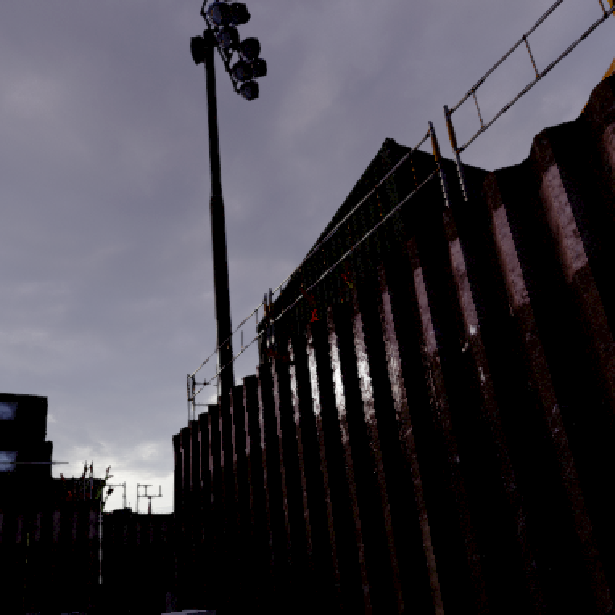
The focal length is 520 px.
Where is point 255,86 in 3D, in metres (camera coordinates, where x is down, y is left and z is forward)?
(-6.35, 1.48, 16.56)

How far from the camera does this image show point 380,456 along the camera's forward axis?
5043mm

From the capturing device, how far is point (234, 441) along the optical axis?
26.6 feet

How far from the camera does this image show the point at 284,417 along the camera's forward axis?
6.95 m

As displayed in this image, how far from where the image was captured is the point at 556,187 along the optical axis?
396 cm

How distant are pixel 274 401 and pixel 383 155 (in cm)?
388

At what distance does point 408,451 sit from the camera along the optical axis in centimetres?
487

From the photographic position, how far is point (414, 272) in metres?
5.15

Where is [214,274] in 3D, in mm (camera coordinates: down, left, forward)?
(-646, 2082, 12196)

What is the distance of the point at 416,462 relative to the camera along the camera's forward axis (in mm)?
4604

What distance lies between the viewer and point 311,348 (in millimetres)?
6579

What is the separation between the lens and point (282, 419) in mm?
6952

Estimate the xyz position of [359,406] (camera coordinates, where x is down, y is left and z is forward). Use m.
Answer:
(1.15, -0.60, 5.68)
